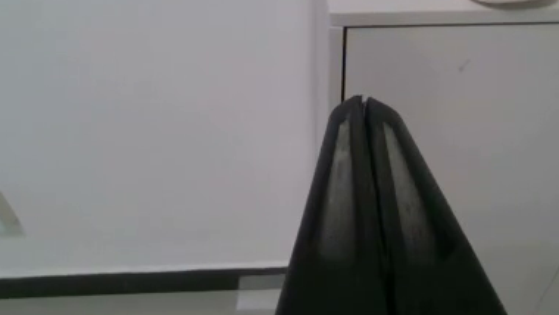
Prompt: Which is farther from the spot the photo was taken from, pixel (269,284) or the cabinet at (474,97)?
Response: Pixel (269,284).

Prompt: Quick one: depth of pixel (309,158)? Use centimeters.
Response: 63.6 cm.

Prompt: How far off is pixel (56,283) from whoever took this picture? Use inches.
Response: 32.0 in.

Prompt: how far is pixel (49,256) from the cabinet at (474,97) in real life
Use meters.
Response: 0.707 m.

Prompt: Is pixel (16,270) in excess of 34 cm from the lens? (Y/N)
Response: Y.

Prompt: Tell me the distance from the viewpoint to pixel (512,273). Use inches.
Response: 17.0 in.

